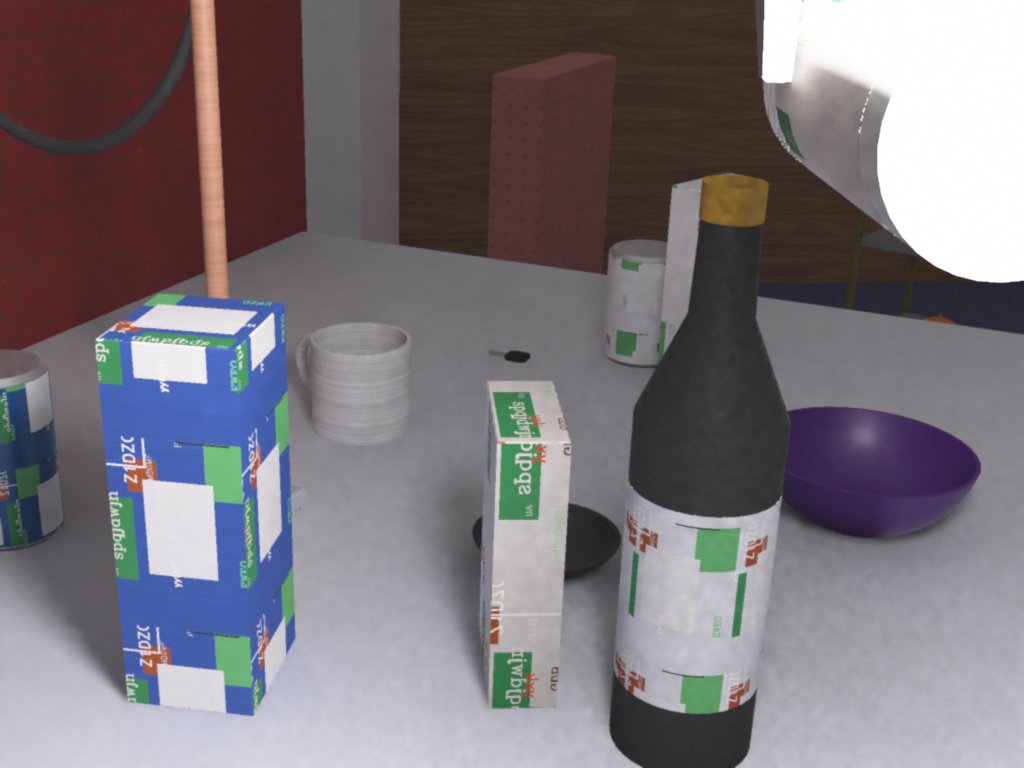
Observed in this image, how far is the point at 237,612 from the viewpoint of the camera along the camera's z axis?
64.8cm

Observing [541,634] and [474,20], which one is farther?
[474,20]

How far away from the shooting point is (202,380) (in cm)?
60.3

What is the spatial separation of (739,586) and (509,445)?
0.133m

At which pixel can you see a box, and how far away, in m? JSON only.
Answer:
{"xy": [523, 542], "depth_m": 0.648}

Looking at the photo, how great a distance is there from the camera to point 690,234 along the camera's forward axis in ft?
3.657

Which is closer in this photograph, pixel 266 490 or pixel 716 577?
pixel 716 577

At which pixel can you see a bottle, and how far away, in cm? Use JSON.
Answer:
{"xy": [916, 122], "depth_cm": 27.5}

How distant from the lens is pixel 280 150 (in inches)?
61.11

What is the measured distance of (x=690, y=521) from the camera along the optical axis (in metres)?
0.585

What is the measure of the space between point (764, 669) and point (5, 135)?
820 millimetres

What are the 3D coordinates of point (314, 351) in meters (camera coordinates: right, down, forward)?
(-0.159, -0.026, 0.997)

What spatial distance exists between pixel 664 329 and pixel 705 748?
58.2 centimetres

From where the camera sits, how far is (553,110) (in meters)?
2.953

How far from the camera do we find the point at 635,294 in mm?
1170

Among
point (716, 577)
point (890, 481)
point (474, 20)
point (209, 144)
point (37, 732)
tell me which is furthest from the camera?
point (474, 20)

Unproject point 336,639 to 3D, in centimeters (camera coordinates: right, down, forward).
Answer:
(-10.5, 15.3, 74.4)

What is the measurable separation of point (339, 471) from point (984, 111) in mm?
737

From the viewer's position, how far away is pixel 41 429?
814 mm
